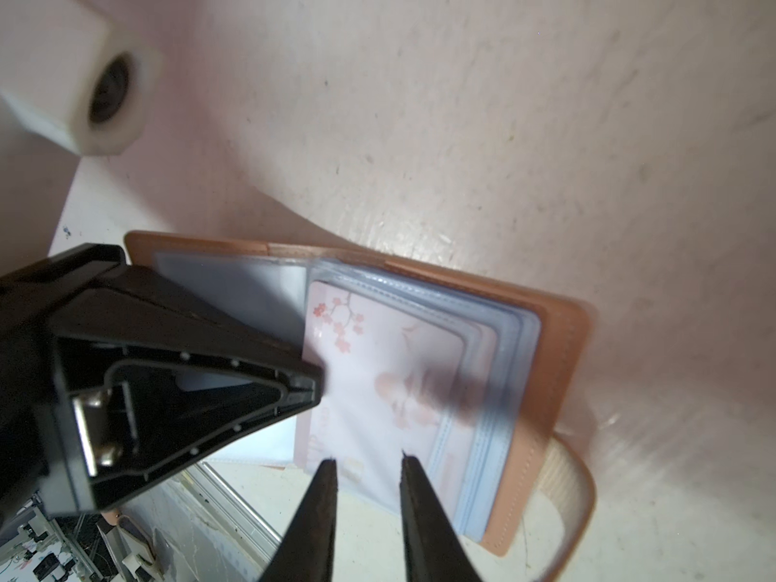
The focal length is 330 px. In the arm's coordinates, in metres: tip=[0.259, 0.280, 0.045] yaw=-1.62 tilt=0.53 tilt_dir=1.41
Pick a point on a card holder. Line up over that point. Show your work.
Card holder: at (559, 353)
Where the gripper would land: (415, 411)
Offset right in the picture: about 0.039 m
Offset up in the picture: about 0.033 m
Picture right, in the arm's axes = (cos(yaw), sin(yaw)) = (cos(-1.62), sin(-1.62)) = (-0.049, -0.999)
Picture up, in the arm's axes = (-sin(yaw), cos(yaw)) = (0.999, -0.049)
Move = offset right * picture right + offset up * picture up = 0.039 * (-0.049, -0.999) + 0.033 * (0.999, -0.049) = (0.031, -0.041) m
Goal = tip + move = (0.259, 0.280) + (0.031, -0.041) = (0.290, 0.239) m
Distance to move = sqrt(0.031^2 + (-0.041)^2) = 0.051 m
Lined up before the move (within 0.02 m)? 0.051 >= 0.02, so no
